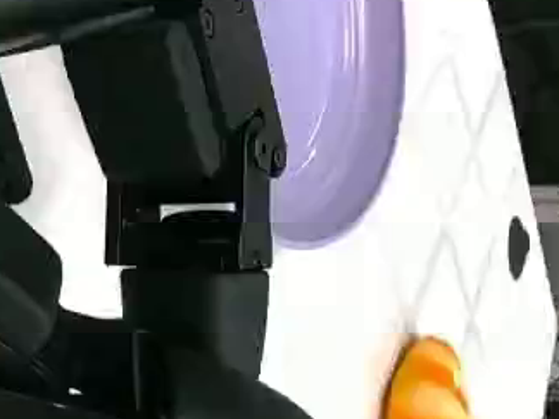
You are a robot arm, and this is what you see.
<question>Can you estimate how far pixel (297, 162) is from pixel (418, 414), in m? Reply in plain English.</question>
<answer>Measured in 3D, the distance from pixel (418, 414) to pixel (297, 162) is 0.174 m.</answer>
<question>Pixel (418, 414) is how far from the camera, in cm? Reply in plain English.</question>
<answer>Pixel (418, 414) is at a depth of 39.0 cm.</answer>
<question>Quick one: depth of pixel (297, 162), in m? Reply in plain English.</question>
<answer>The camera is separated from pixel (297, 162) by 0.302 m.</answer>
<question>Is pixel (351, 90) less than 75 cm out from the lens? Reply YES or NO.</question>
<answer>YES</answer>
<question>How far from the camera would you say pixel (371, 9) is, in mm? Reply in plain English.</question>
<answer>Pixel (371, 9) lies at roughly 343 mm from the camera.</answer>
